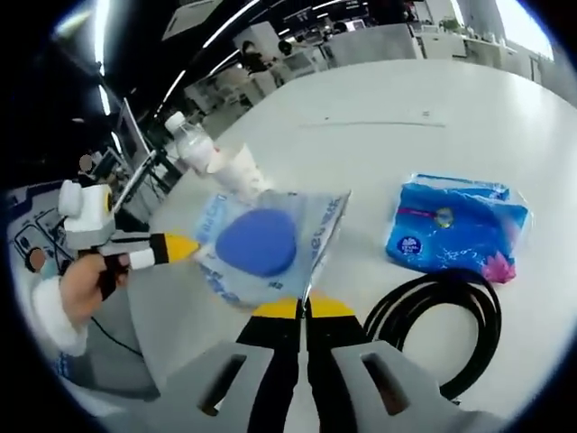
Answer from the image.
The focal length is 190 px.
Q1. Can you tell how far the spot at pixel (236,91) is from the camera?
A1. 393.6 cm

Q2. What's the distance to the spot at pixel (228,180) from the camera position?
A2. 24.1 cm

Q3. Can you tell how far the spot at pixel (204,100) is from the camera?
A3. 411.6 cm

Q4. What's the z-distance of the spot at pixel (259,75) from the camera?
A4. 287.3 cm

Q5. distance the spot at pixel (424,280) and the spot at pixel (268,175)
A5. 27.6 cm

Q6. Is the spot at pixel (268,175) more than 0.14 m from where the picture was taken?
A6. Yep

